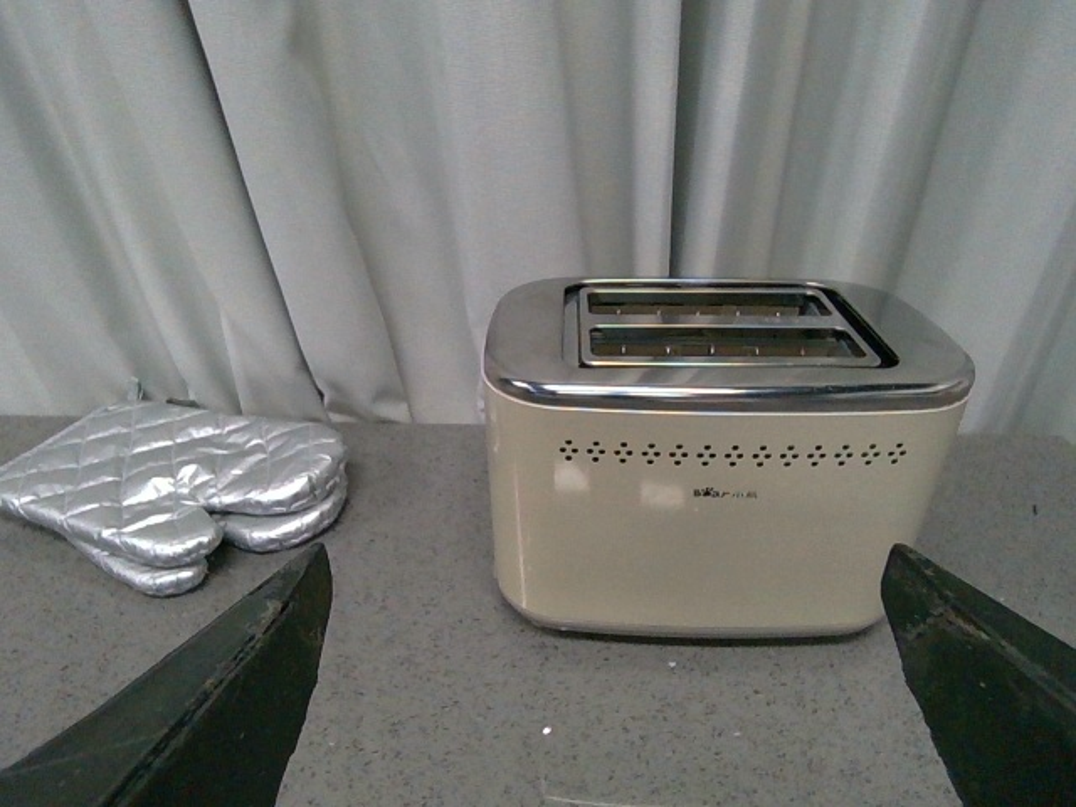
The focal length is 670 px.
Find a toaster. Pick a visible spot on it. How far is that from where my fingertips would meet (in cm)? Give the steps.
Where the fingertips would meet: pixel (591, 561), depth: about 10.0 cm
Toaster: pixel (715, 449), depth: about 32.8 cm
Forward = object depth - fingertip depth = 32.8 - 10.0 = 22.8 cm
Right of the fingertips: about 7.8 cm
Down from the fingertips: about -0.4 cm
Total distance = sqrt(forward^2 + right^2 + down^2) = sqrt(22.8^2 + 7.8^2 + (-0.4)^2) = 24.1 cm
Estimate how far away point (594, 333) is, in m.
0.379
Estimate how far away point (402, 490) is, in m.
0.545
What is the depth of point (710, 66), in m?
0.484
